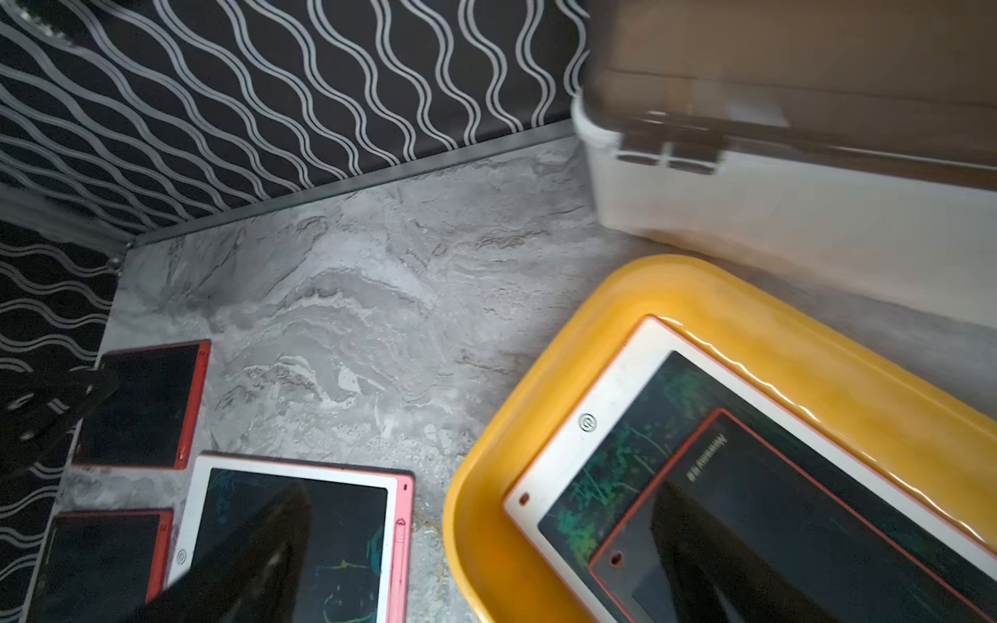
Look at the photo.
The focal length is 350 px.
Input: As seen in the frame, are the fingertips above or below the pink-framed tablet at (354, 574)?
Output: In the frame, the fingertips are above the pink-framed tablet at (354, 574).
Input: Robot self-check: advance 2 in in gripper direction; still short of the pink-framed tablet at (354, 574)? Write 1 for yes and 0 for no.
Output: 1
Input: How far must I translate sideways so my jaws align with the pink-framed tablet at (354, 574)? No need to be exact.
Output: To line the gripper up with the pink-framed tablet at (354, 574), it needs to move 5 in to the left.
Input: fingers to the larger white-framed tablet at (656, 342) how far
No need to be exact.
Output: The distance from the fingertips to the larger white-framed tablet at (656, 342) is 9 in.
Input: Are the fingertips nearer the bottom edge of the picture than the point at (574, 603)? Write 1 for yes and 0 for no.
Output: 0.
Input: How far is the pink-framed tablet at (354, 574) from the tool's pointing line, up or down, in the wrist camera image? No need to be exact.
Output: Relative to where the jaws point in the wrist view, the pink-framed tablet at (354, 574) is 10 in down.
